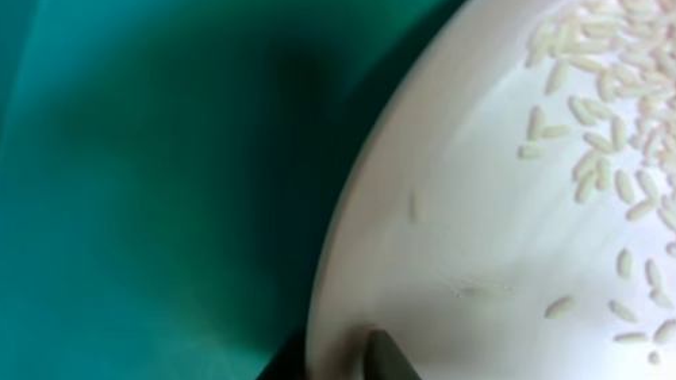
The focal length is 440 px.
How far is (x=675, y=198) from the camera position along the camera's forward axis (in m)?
0.09

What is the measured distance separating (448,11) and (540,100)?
0.082 feet

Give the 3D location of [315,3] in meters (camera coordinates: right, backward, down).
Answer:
(-0.004, -0.084, -0.036)

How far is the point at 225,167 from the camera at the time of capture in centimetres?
9.1

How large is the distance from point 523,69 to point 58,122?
94 millimetres

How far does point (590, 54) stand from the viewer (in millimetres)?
84

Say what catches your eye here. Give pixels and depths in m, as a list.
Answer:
- plate [452,249]: 0.090 m

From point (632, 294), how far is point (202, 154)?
3.76 inches

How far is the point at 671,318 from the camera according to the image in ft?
0.31

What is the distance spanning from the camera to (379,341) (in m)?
0.09

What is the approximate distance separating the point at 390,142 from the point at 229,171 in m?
0.03

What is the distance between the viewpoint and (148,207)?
3.66 inches

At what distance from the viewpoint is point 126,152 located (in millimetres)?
90

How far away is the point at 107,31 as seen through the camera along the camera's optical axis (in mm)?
85

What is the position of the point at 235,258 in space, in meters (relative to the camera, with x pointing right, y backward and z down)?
(-0.022, -0.095, 0.015)
